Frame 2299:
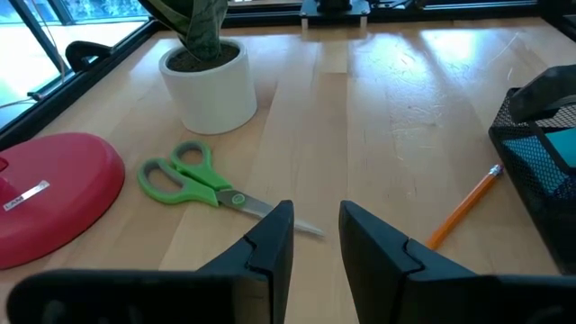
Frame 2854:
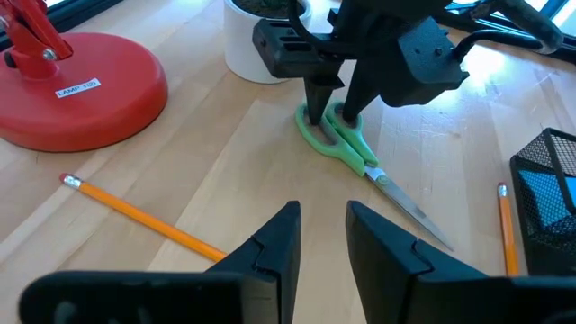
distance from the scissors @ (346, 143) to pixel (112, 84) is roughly 22.7 centimeters
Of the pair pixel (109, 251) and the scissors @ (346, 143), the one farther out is the scissors @ (346, 143).
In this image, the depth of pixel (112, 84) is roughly 26.3 centimeters.
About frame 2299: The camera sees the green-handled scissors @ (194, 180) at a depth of 28.2 centimeters.
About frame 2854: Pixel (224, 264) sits 6.2 centimeters from the camera.
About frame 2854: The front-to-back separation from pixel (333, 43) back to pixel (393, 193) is 4.1 centimeters.
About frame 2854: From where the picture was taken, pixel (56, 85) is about 25.0 centimeters away.
